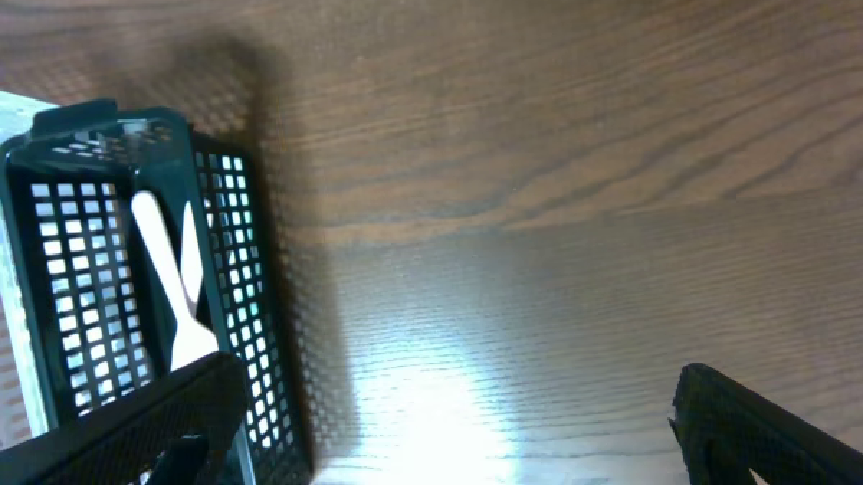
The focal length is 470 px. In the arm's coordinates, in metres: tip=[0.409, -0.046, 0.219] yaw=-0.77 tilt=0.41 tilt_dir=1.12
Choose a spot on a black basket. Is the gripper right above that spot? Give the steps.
Black basket: pixel (94, 154)
Spot straight below the gripper: (501, 260)
Error right in the picture: about -0.266 m
Error up in the picture: about 0.070 m
Picture right, in the arm's axes = (cos(yaw), sin(yaw)) = (cos(-0.77), sin(-0.77)) = (0.718, -0.696)
Picture up, in the arm's axes = (-sin(yaw), cos(yaw)) = (0.696, 0.718)
Move = error right * picture right + error up * picture up = -0.266 * (0.718, -0.696) + 0.070 * (0.696, 0.718) = (-0.142, 0.235) m
Goal = tip + move = (0.409, -0.046) + (-0.142, 0.235) = (0.267, 0.189) m
Distance to move = sqrt((-0.142)^2 + 0.235^2) = 0.275 m
Lined up (within 0.02 m)? 0.275 >= 0.02, so no
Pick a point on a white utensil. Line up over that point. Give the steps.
White utensil: pixel (196, 341)
Spot straight below the gripper: (501, 260)
Error right in the picture: about -0.219 m
Error up in the picture: about -0.062 m
Picture right, in the arm's axes = (cos(yaw), sin(yaw)) = (cos(-0.77), sin(-0.77)) = (0.718, -0.696)
Picture up, in the arm's axes = (-sin(yaw), cos(yaw)) = (0.696, 0.718)
Move = error right * picture right + error up * picture up = -0.219 * (0.718, -0.696) + (-0.062) * (0.696, 0.718) = (-0.200, 0.108) m
Goal = tip + move = (0.409, -0.046) + (-0.200, 0.108) = (0.209, 0.062) m
Distance to move = sqrt((-0.200)^2 + 0.108^2) = 0.227 m
Lined up before the move (within 0.02 m)? 0.227 >= 0.02, so no
